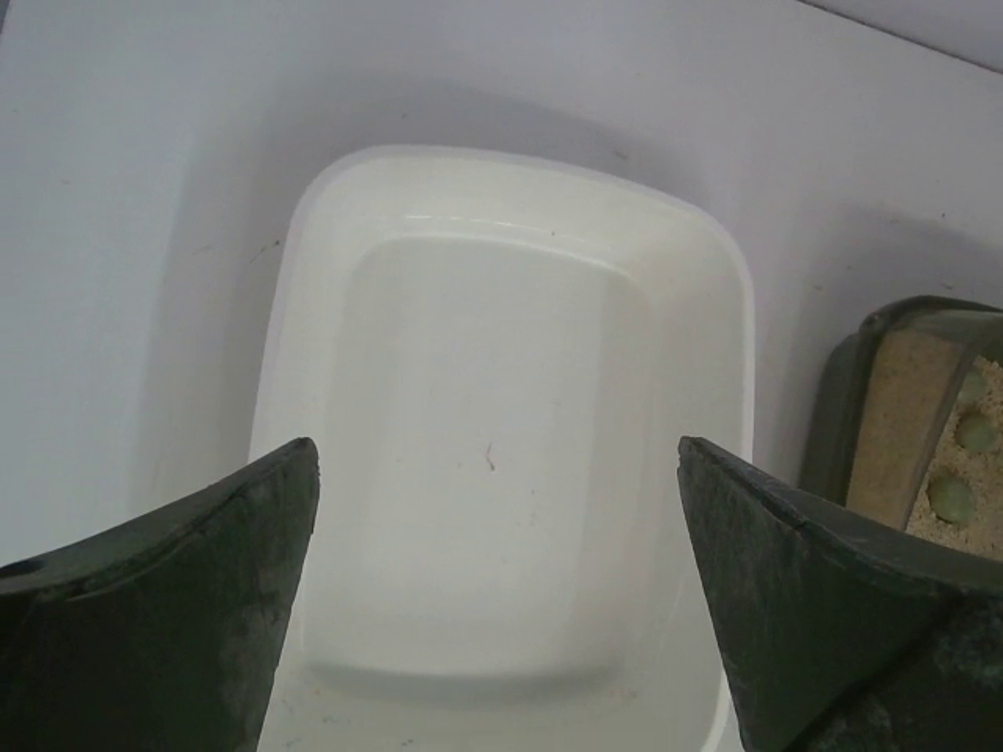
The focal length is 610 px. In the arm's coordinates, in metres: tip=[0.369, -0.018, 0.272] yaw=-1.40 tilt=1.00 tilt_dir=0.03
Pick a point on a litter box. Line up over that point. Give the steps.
Litter box: pixel (503, 332)
Going straight down, the gripper lands at: (418, 447)
Gap right in the image ≈ 0.057 m
Gap up in the image ≈ 0.076 m
Image right, in the arm's axes = (cos(yaw), sin(yaw)) = (cos(-1.40), sin(-1.40)) = (0.170, -0.985)
Image up, in the arm's axes = (-sin(yaw), cos(yaw)) = (0.985, 0.170)
Move = gap right × image right + gap up × image up = 0.057 × (0.170, -0.985) + 0.076 × (0.985, 0.170) = (0.085, -0.043) m
Goal = tip + move = (0.369, -0.018) + (0.085, -0.043) = (0.454, -0.061) m
Distance to move = √(0.085² + (-0.043)²) = 0.095 m
Lined up to begin with (within 0.02 m)? 0.095 ≥ 0.02, so no
